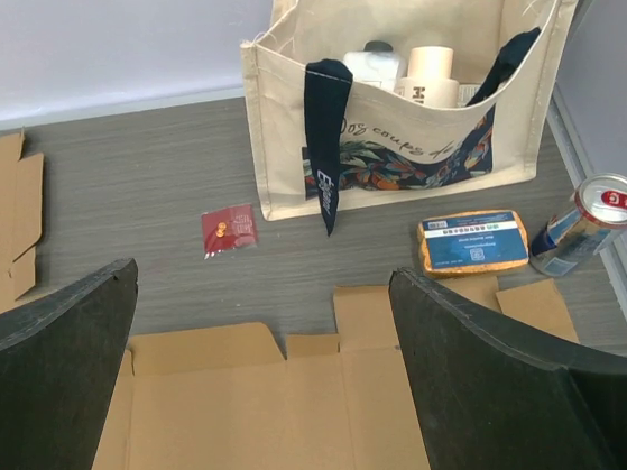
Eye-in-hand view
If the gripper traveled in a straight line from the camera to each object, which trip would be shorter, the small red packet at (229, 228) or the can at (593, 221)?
the can
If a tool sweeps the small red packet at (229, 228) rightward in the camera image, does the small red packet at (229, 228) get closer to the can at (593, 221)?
yes
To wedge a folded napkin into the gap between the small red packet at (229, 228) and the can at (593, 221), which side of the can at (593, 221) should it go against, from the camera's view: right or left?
left
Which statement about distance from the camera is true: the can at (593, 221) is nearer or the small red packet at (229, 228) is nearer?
the can is nearer
